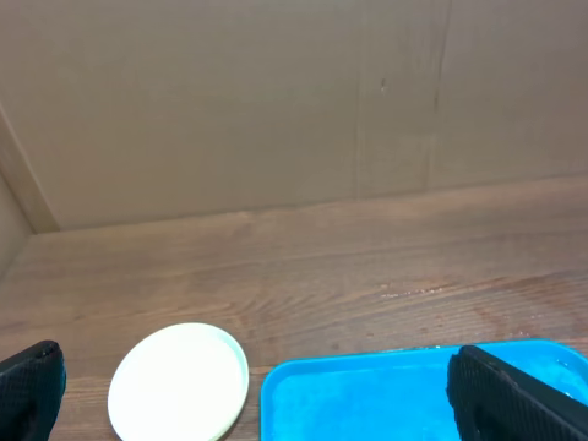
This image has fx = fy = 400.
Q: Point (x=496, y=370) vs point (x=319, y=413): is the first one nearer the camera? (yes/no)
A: Yes
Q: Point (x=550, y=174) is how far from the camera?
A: That's 862 millimetres.
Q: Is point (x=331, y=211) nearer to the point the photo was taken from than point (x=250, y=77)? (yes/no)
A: No
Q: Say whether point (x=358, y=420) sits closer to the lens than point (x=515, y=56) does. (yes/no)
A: Yes
